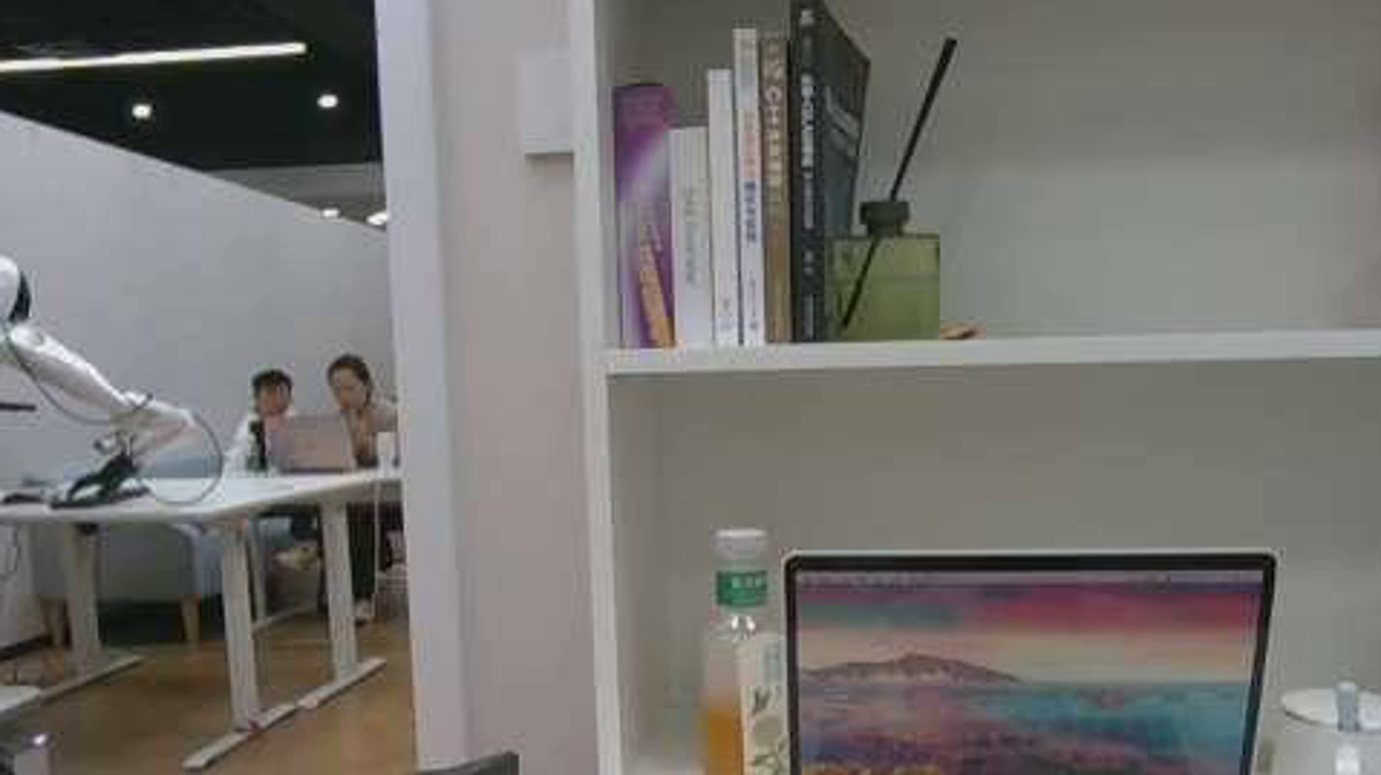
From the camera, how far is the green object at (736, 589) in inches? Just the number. 34.4
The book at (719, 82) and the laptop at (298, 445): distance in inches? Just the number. 163.5
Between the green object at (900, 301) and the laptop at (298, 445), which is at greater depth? laptop
